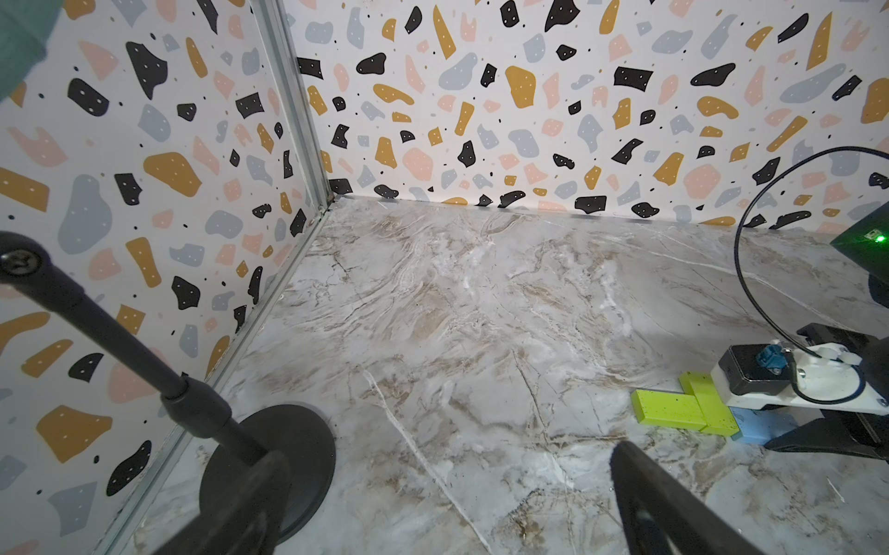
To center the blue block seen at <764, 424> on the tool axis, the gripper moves 316 mm right and 157 mm down.
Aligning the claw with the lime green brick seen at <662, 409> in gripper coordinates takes 223 mm right and 152 mm down.
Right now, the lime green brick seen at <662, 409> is 316 mm from the gripper tips.
